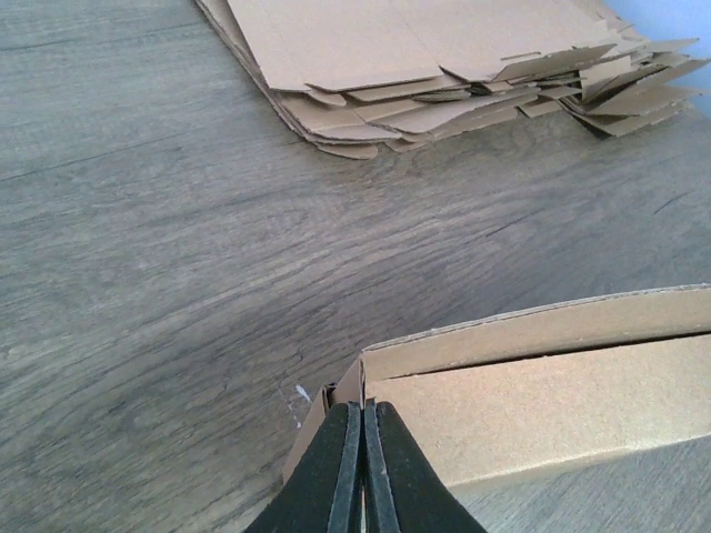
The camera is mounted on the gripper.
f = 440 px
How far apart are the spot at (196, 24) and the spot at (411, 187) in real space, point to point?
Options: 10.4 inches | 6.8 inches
10.4 inches
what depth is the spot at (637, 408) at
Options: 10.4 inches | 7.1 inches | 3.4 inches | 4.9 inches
4.9 inches
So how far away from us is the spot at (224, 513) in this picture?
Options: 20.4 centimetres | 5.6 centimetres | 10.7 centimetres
20.4 centimetres
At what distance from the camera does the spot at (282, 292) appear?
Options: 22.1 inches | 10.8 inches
10.8 inches
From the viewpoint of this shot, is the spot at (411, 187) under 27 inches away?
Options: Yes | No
Yes
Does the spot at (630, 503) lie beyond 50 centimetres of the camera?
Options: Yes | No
No
